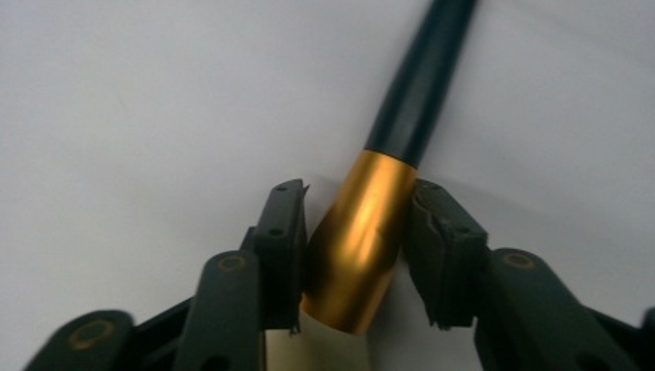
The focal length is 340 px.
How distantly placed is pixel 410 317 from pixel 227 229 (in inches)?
2.67

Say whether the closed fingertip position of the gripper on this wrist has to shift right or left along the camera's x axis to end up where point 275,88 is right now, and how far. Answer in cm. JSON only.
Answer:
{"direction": "left", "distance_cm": 2.6}

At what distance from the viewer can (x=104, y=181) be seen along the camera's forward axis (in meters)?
0.119

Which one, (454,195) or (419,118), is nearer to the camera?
(419,118)

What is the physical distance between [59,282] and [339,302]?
0.110m

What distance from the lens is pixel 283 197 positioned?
0.269ft

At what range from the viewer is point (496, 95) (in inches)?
4.17

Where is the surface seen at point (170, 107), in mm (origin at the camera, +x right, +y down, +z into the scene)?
(-54, -27, 116)

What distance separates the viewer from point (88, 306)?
121 mm

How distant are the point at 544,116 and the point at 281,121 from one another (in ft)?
0.275

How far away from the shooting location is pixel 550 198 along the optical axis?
10.5cm

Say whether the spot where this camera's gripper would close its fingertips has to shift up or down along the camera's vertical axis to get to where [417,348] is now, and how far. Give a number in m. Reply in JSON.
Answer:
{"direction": "down", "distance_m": 0.048}

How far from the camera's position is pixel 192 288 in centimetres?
11.7

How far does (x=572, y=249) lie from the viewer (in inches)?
4.14

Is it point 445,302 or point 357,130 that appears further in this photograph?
point 357,130

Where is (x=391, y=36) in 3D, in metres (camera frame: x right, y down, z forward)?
(0.021, -0.048, 0.108)

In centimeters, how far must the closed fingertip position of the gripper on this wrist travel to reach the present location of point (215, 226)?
4.8

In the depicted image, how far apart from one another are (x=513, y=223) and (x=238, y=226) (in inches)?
3.55

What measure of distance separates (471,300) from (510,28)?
0.087 meters

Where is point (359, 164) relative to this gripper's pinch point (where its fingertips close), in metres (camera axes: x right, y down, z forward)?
(-0.001, -0.012, -0.031)

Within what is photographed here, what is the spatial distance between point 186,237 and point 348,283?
67 millimetres

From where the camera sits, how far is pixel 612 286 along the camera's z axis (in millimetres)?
104

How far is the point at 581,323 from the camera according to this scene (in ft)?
0.163

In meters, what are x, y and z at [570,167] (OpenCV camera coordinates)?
(0.076, -0.006, 0.104)

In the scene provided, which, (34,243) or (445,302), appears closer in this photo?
(445,302)
